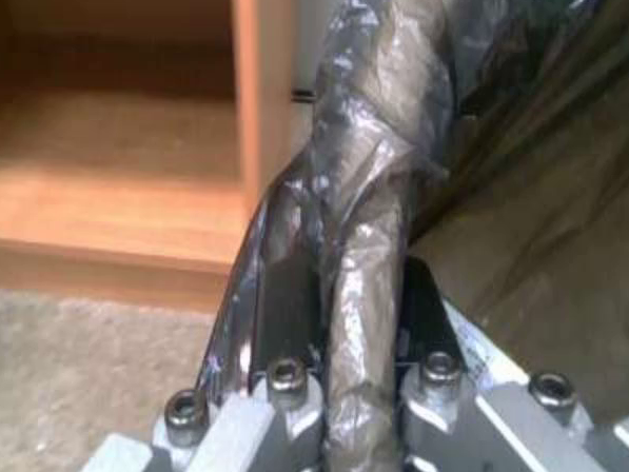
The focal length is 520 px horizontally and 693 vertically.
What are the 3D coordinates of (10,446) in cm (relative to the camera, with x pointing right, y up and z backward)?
(-25.6, -13.3, -42.9)

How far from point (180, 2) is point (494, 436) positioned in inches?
26.29

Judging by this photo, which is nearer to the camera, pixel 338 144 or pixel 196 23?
pixel 338 144

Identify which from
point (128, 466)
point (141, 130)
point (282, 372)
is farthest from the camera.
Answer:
point (141, 130)

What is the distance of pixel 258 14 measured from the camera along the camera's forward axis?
349 millimetres

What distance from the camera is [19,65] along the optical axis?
64.9 cm

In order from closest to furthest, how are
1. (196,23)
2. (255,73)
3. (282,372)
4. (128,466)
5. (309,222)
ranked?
(128,466)
(282,372)
(309,222)
(255,73)
(196,23)

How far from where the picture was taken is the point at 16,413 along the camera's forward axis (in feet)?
1.475

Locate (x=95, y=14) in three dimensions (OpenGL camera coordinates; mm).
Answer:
(-293, 223, -686)

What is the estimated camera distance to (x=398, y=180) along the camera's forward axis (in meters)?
0.116

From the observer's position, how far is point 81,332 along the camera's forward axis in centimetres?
51.0

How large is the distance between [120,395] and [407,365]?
0.419m

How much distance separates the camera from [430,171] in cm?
11.6

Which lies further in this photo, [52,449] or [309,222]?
[52,449]

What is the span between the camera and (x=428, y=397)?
4.12 inches

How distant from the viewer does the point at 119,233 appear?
0.488 m

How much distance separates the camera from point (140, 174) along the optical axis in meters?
0.538

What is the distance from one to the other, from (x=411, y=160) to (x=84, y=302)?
0.493 m

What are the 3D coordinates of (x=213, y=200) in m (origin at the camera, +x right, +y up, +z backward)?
(-0.101, 0.027, -0.522)

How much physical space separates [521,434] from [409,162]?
1.93 inches

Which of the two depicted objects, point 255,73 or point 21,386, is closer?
point 255,73

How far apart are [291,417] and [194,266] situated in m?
0.391

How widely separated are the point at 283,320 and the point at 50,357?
450 mm
